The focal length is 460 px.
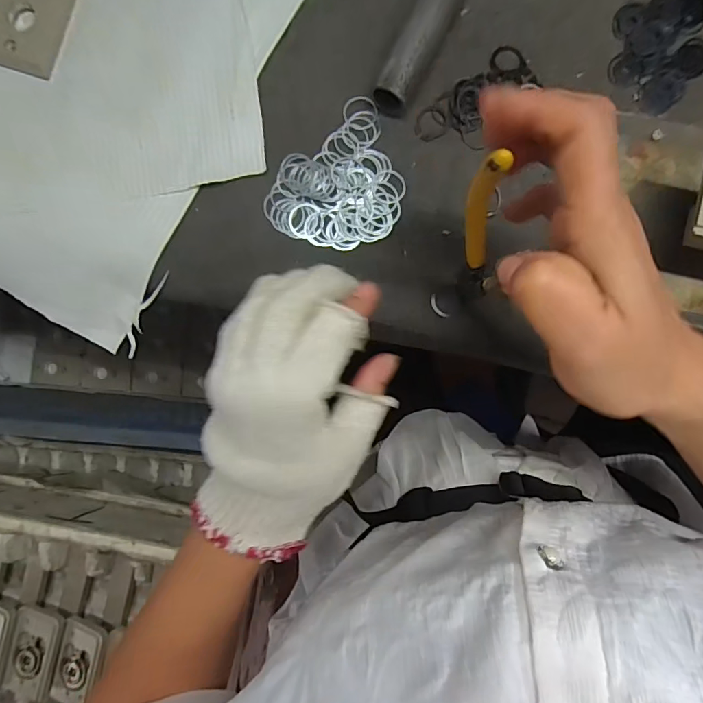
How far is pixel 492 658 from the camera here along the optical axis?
0.535ft

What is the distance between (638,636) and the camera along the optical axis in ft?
0.541

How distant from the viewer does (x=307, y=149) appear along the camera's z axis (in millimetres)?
312

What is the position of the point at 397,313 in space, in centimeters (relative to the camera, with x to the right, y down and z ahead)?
(3.1, -2.5, 30.5)

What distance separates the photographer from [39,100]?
32.0 centimetres

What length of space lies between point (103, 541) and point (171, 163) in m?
0.359

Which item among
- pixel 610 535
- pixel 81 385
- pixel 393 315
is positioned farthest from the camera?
pixel 81 385

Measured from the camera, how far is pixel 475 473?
1.124 feet

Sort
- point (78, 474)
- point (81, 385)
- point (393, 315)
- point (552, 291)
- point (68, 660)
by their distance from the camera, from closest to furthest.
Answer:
point (552, 291), point (393, 315), point (68, 660), point (78, 474), point (81, 385)

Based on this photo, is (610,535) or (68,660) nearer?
(610,535)

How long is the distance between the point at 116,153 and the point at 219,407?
0.639 feet

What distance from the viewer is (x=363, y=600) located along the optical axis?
0.202m

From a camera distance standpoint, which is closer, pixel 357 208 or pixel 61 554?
pixel 357 208

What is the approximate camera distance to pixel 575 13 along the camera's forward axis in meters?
0.312

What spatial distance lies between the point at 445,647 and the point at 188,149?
1.046 feet

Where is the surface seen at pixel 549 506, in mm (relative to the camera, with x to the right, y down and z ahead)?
(104, 82, 237)

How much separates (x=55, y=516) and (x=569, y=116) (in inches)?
21.79

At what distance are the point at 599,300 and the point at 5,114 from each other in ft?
1.239

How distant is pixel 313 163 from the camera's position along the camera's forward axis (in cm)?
31.2

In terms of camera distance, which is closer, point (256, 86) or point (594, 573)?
point (594, 573)

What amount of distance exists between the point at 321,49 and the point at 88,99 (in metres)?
0.160

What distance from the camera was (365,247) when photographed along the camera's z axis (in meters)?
0.309

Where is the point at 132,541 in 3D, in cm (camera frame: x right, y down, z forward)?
(-21.3, 18.6, 44.8)
